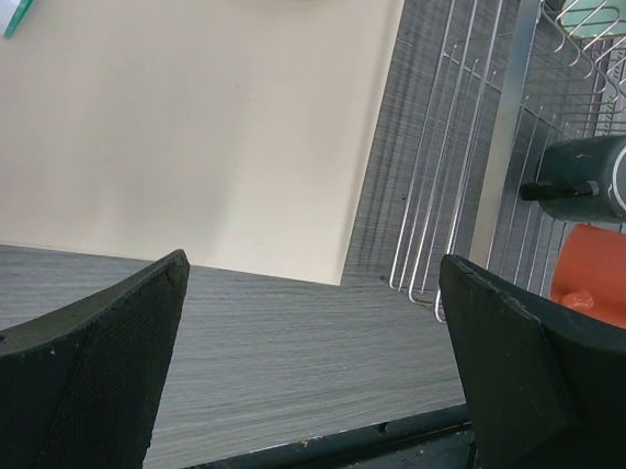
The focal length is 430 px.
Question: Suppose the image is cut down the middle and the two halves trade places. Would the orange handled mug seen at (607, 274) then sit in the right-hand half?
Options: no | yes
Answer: no

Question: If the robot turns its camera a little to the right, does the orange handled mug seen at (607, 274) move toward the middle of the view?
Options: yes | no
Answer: yes

